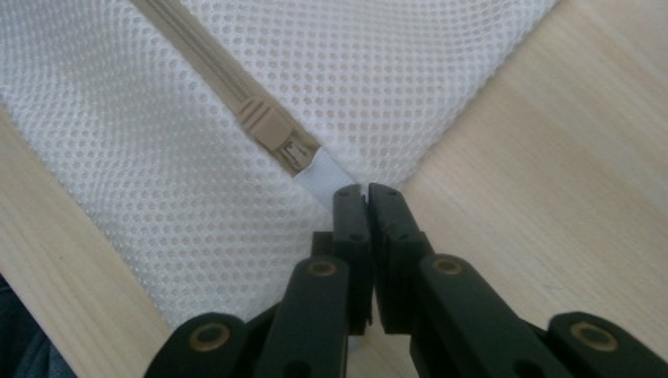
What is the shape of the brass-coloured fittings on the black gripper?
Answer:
Round and ring-like
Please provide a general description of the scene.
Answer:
A white mesh item with a beige zipper lies on a pale wood-grain surface. A black gripper with two fingers extends from the bottom of the view towards the end of the zipper. A small area of dark blue material is visible in the lower left corner.
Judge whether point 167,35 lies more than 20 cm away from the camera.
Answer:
no
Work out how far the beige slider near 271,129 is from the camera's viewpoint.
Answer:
10.3 cm
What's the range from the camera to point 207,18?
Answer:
12.7 cm
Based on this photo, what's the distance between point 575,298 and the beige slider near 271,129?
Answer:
11.9 cm
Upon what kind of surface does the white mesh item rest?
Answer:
It rests on a light-coloured surface with a wood-grain appearance.
